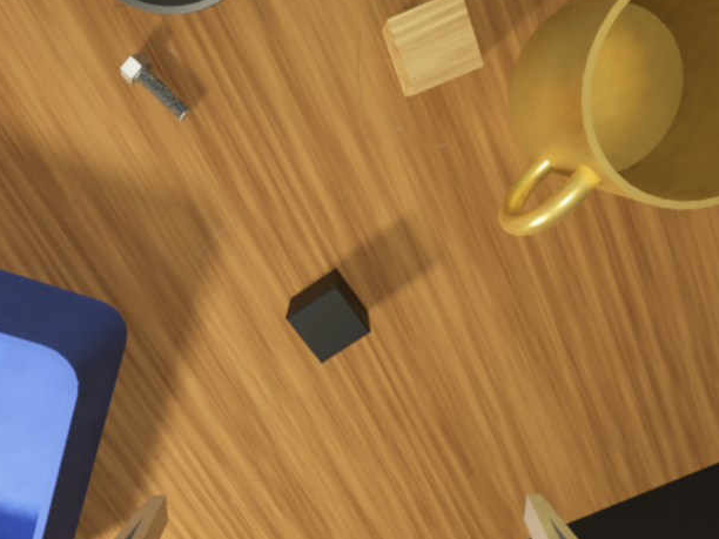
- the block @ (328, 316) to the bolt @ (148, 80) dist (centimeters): 13.7
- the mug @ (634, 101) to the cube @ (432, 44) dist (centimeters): 11.1
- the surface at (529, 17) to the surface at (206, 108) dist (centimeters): 16.0
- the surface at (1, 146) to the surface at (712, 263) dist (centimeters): 37.4
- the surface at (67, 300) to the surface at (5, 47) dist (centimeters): 12.2
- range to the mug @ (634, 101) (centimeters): 25.4
